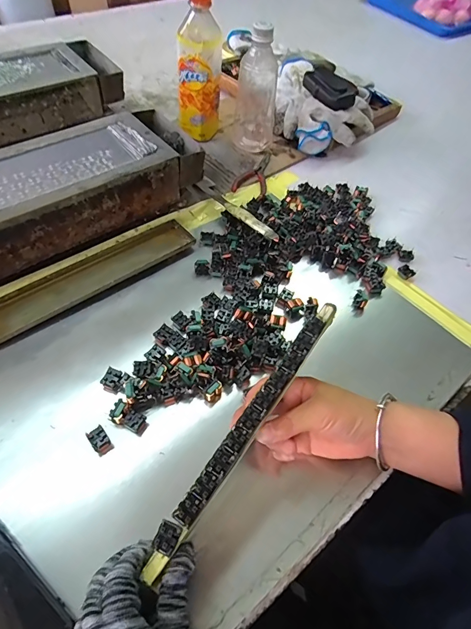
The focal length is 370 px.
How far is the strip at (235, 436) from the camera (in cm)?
29.9
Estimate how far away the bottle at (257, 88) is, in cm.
59.2
